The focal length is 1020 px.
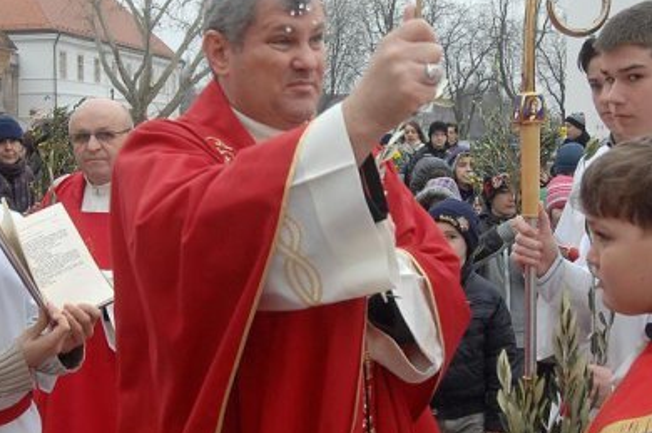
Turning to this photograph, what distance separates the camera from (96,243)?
14.1ft

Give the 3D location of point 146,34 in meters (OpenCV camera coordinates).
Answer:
(-6.47, -6.56, 37.00)

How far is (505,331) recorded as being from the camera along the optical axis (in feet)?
17.6

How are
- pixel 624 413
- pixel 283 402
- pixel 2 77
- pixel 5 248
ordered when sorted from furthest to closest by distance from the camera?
pixel 2 77, pixel 5 248, pixel 283 402, pixel 624 413

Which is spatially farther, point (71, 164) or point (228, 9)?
point (71, 164)

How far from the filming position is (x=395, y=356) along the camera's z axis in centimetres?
239

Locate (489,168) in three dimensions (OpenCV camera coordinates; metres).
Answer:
(1.26, -0.37, 7.92)

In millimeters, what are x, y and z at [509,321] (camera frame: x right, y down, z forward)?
(976, 562, 5434)

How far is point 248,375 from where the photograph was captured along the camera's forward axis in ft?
7.40

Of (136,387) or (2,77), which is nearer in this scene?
(136,387)

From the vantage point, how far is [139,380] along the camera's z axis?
241 cm

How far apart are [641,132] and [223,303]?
1.74 meters

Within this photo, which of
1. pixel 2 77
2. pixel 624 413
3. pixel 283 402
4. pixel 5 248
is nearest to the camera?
pixel 624 413

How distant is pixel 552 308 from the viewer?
326cm

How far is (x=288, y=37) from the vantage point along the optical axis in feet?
7.88

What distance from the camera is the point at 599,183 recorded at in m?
2.00

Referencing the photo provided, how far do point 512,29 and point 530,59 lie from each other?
156 ft

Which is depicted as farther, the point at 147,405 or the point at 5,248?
the point at 5,248

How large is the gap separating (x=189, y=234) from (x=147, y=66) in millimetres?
36476

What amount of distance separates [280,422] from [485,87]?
153 feet

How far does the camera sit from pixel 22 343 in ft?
10.4

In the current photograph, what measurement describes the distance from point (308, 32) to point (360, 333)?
0.73 metres

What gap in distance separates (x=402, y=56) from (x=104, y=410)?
2.57 meters
